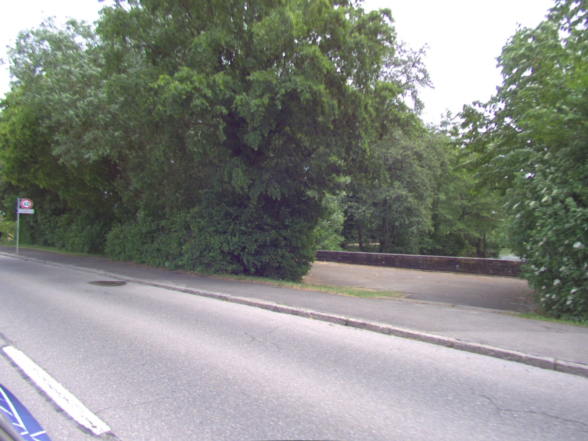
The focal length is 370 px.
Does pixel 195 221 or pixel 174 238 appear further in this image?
pixel 174 238

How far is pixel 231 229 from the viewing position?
38.7 ft

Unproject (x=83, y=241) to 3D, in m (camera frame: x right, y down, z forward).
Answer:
(-12.48, 1.21, 21.95)

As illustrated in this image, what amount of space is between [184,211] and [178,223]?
86 centimetres

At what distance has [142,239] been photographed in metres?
15.2

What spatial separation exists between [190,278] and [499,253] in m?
52.6

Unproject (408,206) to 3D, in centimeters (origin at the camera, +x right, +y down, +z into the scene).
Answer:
(861, -99, 2731)

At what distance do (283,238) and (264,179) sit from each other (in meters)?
2.35

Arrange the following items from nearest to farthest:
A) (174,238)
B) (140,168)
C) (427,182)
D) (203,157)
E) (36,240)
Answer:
(203,157) → (174,238) → (140,168) → (427,182) → (36,240)

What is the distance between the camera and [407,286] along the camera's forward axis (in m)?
14.0

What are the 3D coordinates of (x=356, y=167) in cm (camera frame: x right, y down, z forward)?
(217, -179, 1265)

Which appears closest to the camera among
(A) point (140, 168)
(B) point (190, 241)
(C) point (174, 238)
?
(B) point (190, 241)

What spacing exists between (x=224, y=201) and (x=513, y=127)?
854cm

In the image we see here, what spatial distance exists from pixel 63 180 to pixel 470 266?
60.1 ft

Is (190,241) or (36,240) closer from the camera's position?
(190,241)

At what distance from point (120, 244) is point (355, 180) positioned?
1109 cm

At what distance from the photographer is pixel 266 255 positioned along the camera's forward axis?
1235 cm

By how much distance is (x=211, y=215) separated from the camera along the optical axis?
1204 cm

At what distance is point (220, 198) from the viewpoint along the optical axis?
40.6 feet

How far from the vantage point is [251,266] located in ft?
39.7

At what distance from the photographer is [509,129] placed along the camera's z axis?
9198 millimetres

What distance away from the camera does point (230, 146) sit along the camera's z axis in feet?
40.2
